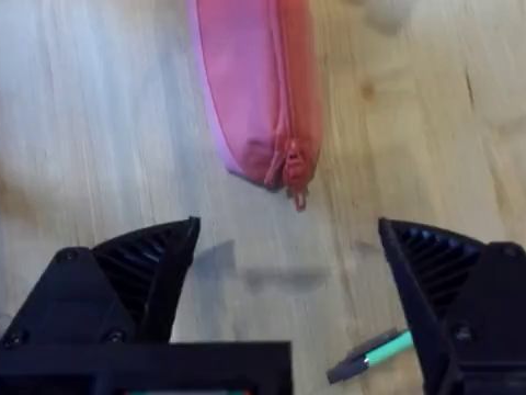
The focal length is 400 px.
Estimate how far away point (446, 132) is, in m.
0.331
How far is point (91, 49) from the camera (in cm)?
33.1
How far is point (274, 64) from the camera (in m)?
0.246
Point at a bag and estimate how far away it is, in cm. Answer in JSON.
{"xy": [253, 87], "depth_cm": 25.3}
